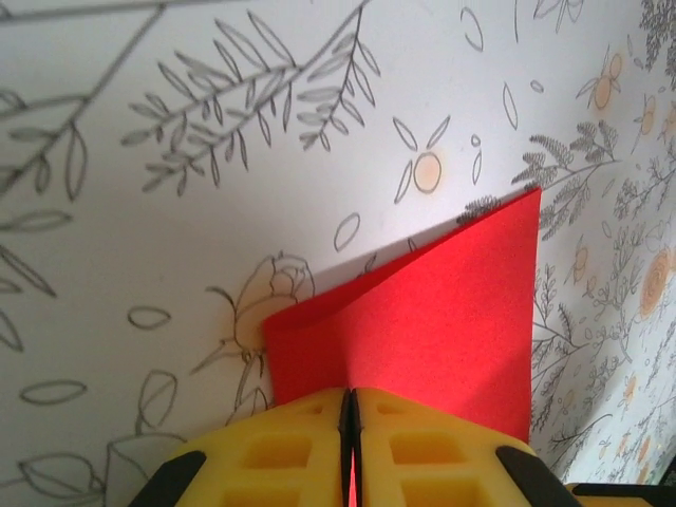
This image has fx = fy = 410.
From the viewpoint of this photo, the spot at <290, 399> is 3 in away.
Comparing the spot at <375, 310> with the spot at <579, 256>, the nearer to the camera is the spot at <375, 310>.
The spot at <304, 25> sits 3 in from the camera.
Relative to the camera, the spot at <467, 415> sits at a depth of 5 in.
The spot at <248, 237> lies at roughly 3 in from the camera.
